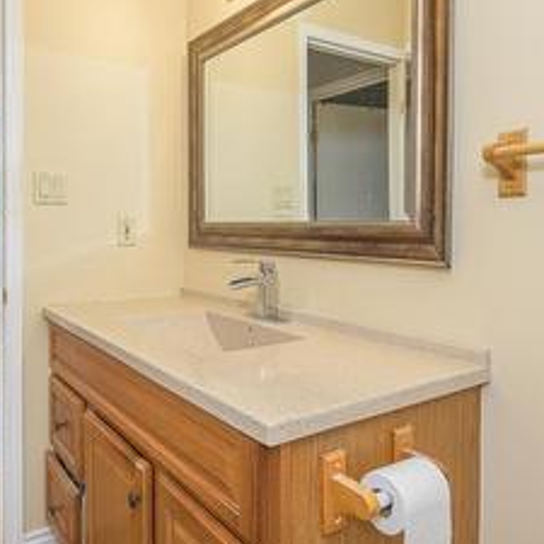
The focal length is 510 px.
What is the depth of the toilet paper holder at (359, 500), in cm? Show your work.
Opposite edges: (408, 425), (324, 534)
True span: about 20.9 cm
Apparent span = sqrt((408 - 324)^2 + (534 - 425)^2) = 138 px
Depth = focal length * true span / apparent span = 510 * 20.9 / 138 = 77.2 cm
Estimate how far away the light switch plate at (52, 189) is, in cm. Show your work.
Opposite edges: (31, 189), (67, 189)
True span: about 12.5 cm
Apparent span = 67 - 31 = 36 px
Depth = focal length * true span / apparent span = 510 * 12.5 / 36 = 177.1 cm
